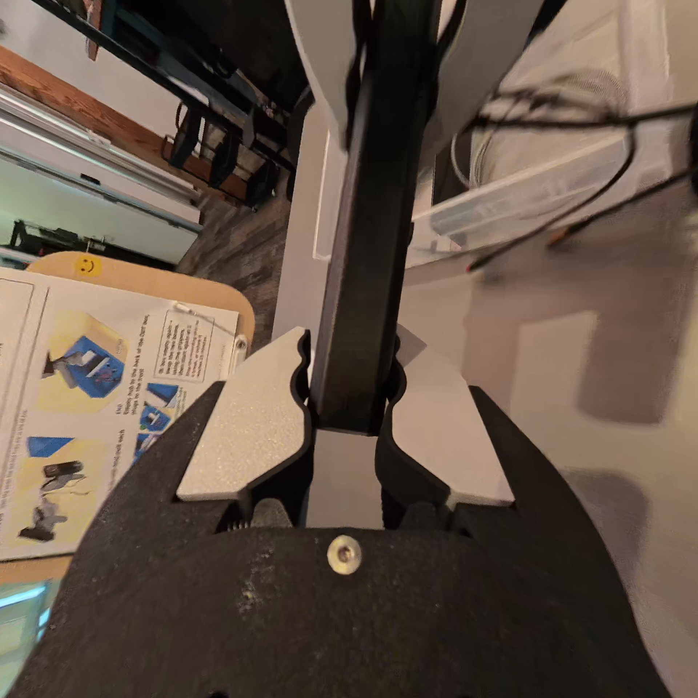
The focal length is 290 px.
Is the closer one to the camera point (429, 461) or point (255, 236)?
point (429, 461)

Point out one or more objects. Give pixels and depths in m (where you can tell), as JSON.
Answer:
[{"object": "printed instruction sheet", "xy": [113, 378], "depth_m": 0.325}, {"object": "white table", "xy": [566, 340], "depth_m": 0.245}, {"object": "long black USB hub", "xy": [366, 245], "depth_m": 0.092}, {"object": "clear plastic box", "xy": [510, 204]}]

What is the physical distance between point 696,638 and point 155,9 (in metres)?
3.013

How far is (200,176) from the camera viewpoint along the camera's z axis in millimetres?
2513

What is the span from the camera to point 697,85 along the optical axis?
21.5 centimetres

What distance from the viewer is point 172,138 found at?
2133 millimetres

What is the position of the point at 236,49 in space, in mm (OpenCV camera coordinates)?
(-439, -1173, 1146)

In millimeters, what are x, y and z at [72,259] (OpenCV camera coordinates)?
(-303, -98, 321)

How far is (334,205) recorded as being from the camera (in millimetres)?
373

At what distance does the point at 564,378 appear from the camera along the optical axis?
24.2cm

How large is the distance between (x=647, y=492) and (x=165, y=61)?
2893 millimetres

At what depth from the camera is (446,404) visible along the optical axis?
0.086 m

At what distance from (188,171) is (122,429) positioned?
2.588m

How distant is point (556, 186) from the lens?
207 millimetres

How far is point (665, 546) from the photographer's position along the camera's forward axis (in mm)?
188

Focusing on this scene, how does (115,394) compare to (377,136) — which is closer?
(377,136)

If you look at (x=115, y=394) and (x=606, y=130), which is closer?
(x=606, y=130)

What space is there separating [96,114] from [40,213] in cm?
225.6
